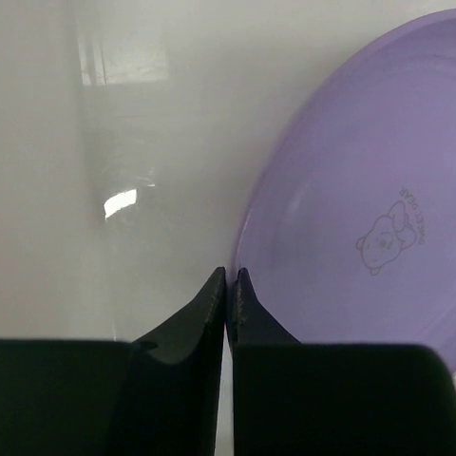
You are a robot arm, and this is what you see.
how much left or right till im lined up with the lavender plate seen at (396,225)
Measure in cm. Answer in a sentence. With respect to the gripper tips, the lateral displacement of the lavender plate seen at (396,225) is 8 cm right.
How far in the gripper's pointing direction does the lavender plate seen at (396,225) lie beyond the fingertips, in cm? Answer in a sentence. In the gripper's forward direction, the gap from the tips to the lavender plate seen at (396,225) measures 4 cm.
